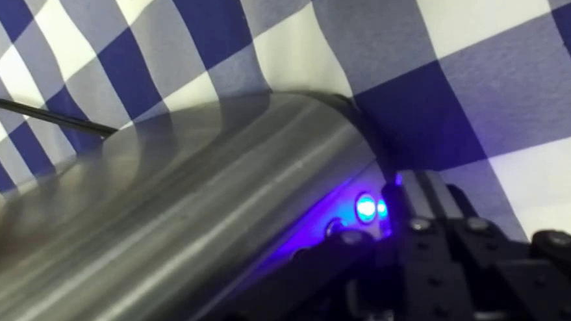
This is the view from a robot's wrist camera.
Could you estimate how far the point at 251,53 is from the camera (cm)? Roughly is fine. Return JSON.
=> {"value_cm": 24}
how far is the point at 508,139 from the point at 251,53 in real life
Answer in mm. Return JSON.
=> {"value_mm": 126}
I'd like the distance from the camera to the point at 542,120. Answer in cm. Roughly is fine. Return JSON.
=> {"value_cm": 17}
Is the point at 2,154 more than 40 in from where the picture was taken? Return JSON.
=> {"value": false}
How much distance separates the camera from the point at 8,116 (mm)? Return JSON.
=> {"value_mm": 410}
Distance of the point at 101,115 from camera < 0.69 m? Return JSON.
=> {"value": true}
